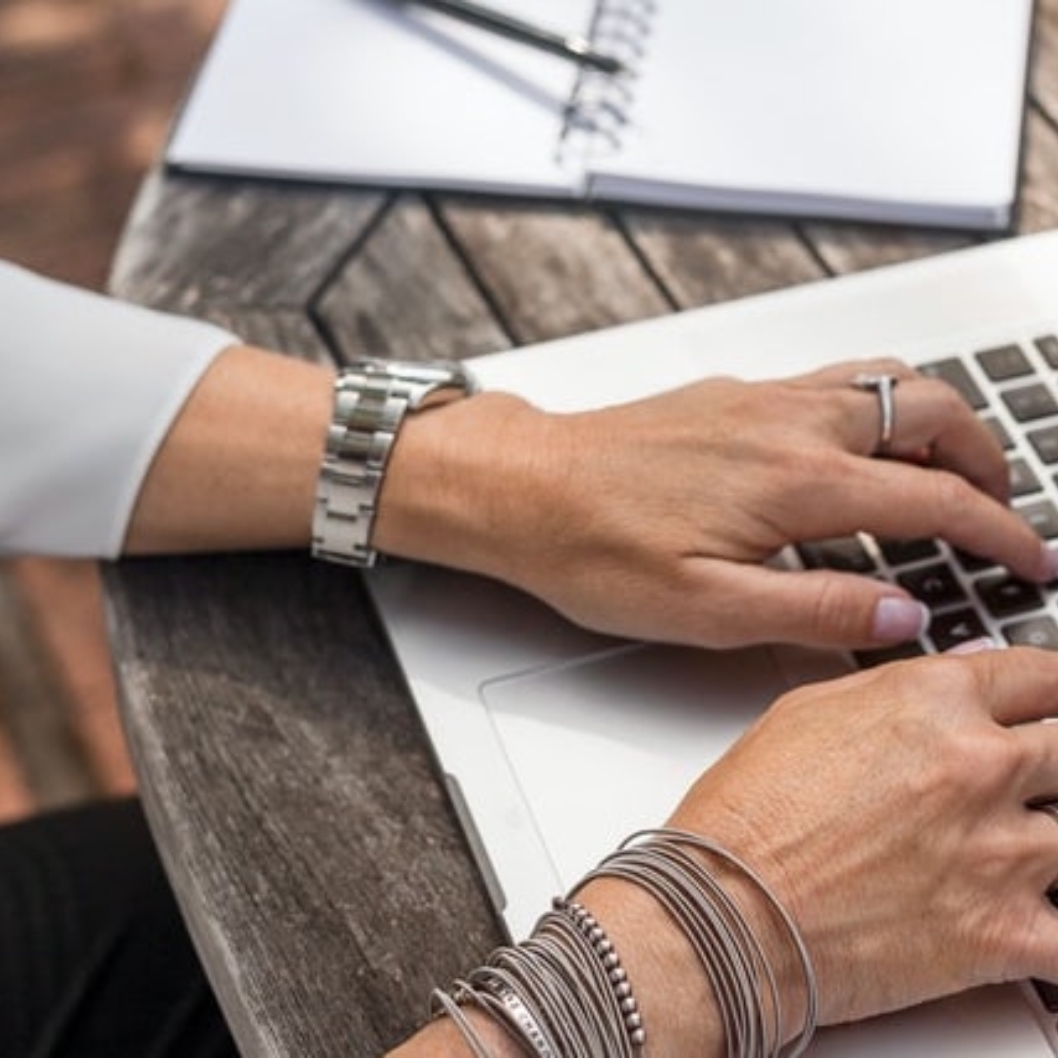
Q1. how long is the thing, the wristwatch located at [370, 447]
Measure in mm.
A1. 58 mm

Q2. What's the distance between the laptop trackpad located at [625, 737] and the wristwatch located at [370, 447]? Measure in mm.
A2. 110 mm

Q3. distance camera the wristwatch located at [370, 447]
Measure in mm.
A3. 778 mm

